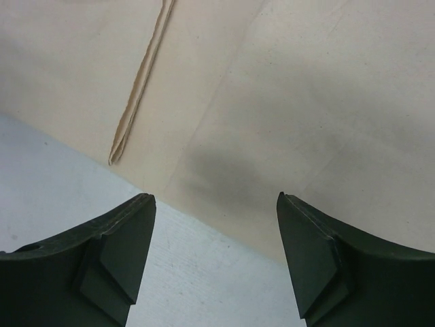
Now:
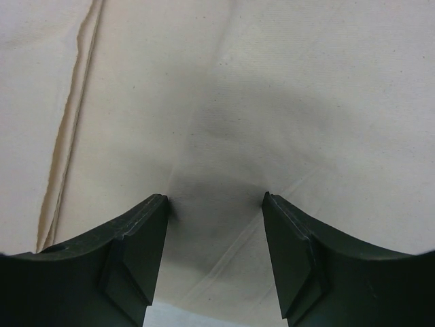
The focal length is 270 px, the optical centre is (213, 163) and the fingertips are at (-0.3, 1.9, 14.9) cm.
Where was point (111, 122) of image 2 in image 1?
[177, 64]
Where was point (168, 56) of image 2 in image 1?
[227, 13]
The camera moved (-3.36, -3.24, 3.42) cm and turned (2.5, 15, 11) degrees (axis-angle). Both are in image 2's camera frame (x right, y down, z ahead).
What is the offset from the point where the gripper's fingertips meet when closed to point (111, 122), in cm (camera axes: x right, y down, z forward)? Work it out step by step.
Same point in image 1: (177, 64)
Lens distortion: small
With the camera's turn undone = (177, 64) rotated by (-2.5, -15, -11) degrees = (83, 86)
Disparity in y = 86 - 122 = -36 px
Pixels from centre = 86 - 163 = -77 px
Depth = (focal length · move down - pixels from centre · move ahead) / disparity = (270 · (-3.24) - (-77) · 3.42) / (-36) = (-874.8 - (-263.34)) / (-36) = -611.46 / (-36) = 17.0 cm
Right of the camera = (x - centre x) · depth / focal length = (111 - 213) · 17.0 / 270 = -6.4 cm
Down from the camera = (y - centre y) · depth / focal length = (122 - 163) · 17.0 / 270 = -2.6 cm
From the fingertips = (right, down, depth) - fingertips = (-6.4, -2.6, 17.0) - (-0.3, 1.9, 14.9) = (-6.1, -4.5, 2.1) cm
Is that point where the fingertips would close? no
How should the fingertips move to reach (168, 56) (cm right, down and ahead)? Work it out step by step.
Same point in image 1: (227, 13)
Lens distortion: small
With the camera's turn undone = (227, 13) rotated by (-2.5, -15, -11) degrees = (128, 30)
Disparity in x = 128 - 168 = -40 px
Pixels from centre = 128 - 213 = -85 px
Depth = (focal length · move right - pixels from centre · move ahead) / disparity = (270 · (-3.36) - (-85) · 3.42) / (-40) = (-907.2 - (-290.7)) / (-40) = -616.5 / (-40) = 15.4 cm
Right of the camera = (x - centre x) · depth / focal length = (168 - 213) · 15.4 / 270 = -2.6 cm
Down from the camera = (y - centre y) · depth / focal length = (56 - 163) · 15.4 / 270 = -6.1 cm
From the fingertips = (right, down, depth) - fingertips = (-2.6, -6.1, 15.4) - (-0.3, 1.9, 14.9) = (-2.3, -8.0, 0.5) cm
Is that point where the fingertips would close? no
